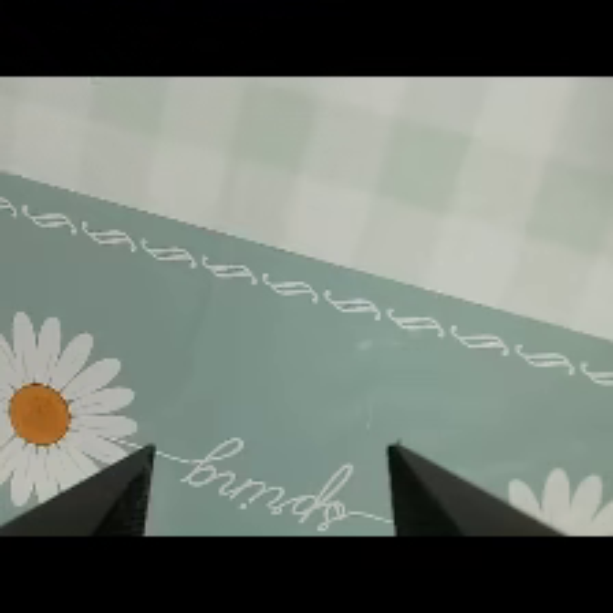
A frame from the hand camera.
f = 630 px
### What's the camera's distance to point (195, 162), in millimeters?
I'd estimate 346 mm.

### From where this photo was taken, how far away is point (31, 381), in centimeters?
38.7 cm from the camera.

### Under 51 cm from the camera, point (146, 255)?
Yes.

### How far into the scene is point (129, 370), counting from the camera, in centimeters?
Estimated at 37.7 cm.

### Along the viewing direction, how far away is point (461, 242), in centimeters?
Looks like 33.8 cm.

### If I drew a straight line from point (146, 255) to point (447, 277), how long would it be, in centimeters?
Approximately 17.0 cm.

